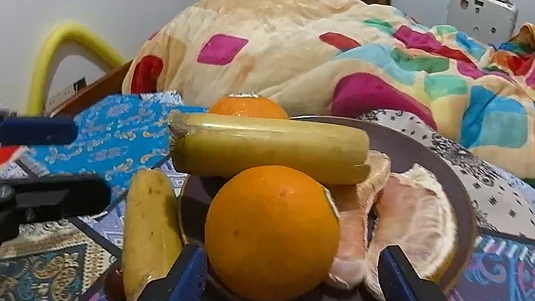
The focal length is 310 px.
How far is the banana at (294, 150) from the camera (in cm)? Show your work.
Actual size ≈ 10.1 cm
Edge pixels: (171, 142), (367, 156)
Apparent size = √((367 − 171)² + (156 − 142)²) = 196 px
Depth = focal length × actual size / apparent size = 310 × 10.1 / 196 = 16.0 cm
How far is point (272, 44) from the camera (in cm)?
53.9
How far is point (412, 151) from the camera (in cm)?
24.1
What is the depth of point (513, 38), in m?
0.805
